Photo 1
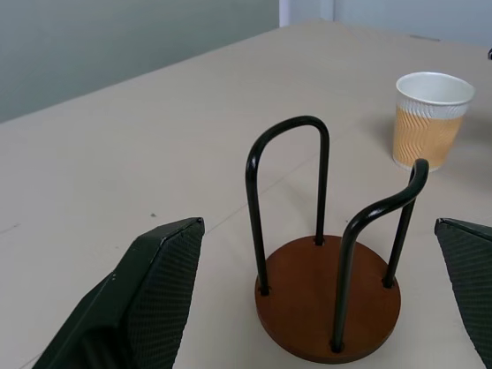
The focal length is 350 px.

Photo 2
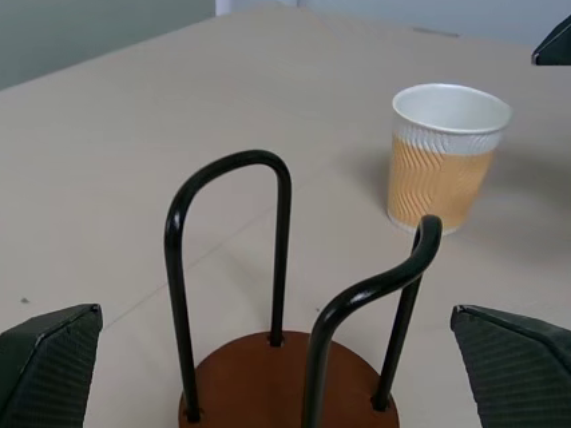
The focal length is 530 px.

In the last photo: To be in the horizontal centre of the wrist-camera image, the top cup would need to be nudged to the left.
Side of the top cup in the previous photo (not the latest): right.
